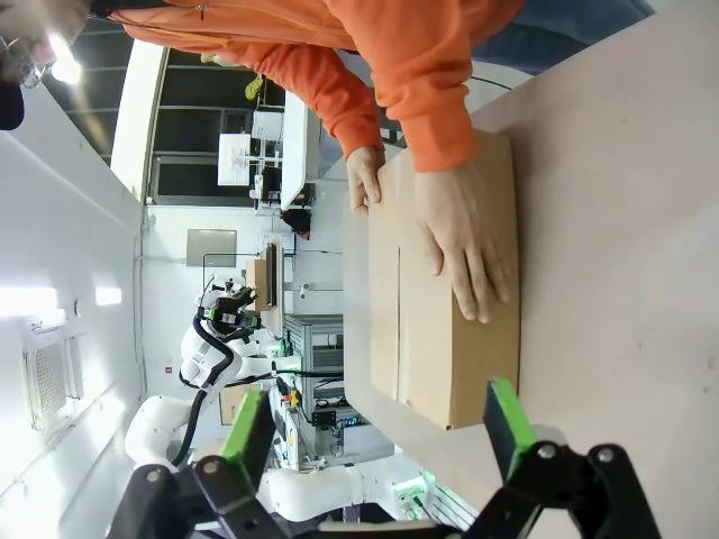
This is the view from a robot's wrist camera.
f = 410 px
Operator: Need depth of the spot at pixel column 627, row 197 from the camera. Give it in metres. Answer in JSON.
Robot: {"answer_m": 0.320}
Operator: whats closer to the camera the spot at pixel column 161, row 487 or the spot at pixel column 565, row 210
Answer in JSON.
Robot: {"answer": "spot at pixel column 161, row 487"}
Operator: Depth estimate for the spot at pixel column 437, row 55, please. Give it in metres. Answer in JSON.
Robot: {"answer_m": 0.333}
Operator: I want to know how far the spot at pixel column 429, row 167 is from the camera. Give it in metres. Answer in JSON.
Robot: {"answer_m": 0.398}
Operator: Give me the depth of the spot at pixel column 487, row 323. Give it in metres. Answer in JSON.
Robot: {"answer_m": 0.452}
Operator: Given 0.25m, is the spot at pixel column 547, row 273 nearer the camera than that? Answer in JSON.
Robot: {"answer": false}
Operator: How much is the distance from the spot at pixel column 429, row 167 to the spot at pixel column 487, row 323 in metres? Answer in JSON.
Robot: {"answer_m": 0.188}
